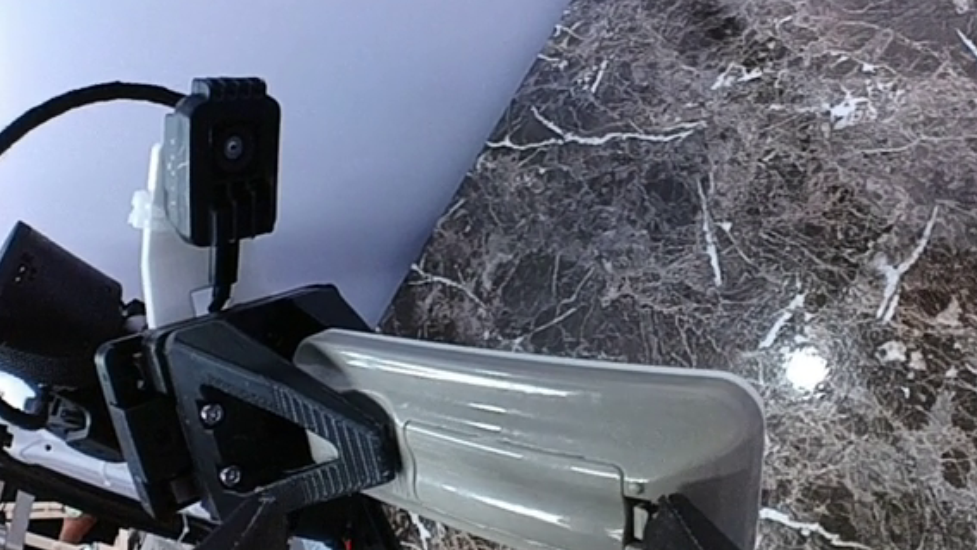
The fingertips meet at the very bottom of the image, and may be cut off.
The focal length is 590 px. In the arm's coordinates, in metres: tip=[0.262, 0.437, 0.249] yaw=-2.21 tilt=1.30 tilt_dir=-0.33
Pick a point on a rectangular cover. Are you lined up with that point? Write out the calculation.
Rectangular cover: pixel (500, 456)
Spot straight below the gripper: (570, 544)
Offset right in the picture ~ -0.007 m
Offset up in the picture ~ 0.019 m
Picture right, in the arm's axes = (cos(yaw), sin(yaw)) = (cos(-2.21), sin(-2.21)) = (-0.597, -0.803)
Picture up, in the arm's axes = (-sin(yaw), cos(yaw)) = (0.803, -0.597)
Move = offset right * picture right + offset up * picture up = -0.007 * (-0.597, -0.803) + 0.019 * (0.803, -0.597) = (0.019, -0.006) m
Goal = tip + move = (0.262, 0.437) + (0.019, -0.006) = (0.281, 0.431) m
Length of the move = sqrt(0.019**2 + (-0.006)**2) = 0.01992 m
Lined up (within 0.02 m)? 0.01992 < 0.02, so yes
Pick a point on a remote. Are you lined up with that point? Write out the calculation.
Remote: pixel (552, 435)
Spot straight below the gripper: (570, 544)
Offset right in the picture ~ 0.008 m, after correcting for the viewing angle (in raw pixels, the point is left of the landing spot)
Offset up in the picture ~ 0.020 m
Picture right, in the arm's axes = (cos(yaw), sin(yaw)) = (cos(-2.21), sin(-2.21)) = (-0.597, -0.803)
Picture up, in the arm's axes = (-sin(yaw), cos(yaw)) = (0.803, -0.597)
Move = offset right * picture right + offset up * picture up = 0.008 * (-0.597, -0.803) + 0.020 * (0.803, -0.597) = (0.011, -0.018) m
Goal = tip + move = (0.262, 0.437) + (0.011, -0.018) = (0.273, 0.419) m
Length of the move = sqrt(0.011**2 + (-0.018)**2) = 0.021 m
Lined up (within 0.02 m)? 0.021 >= 0.02, so no
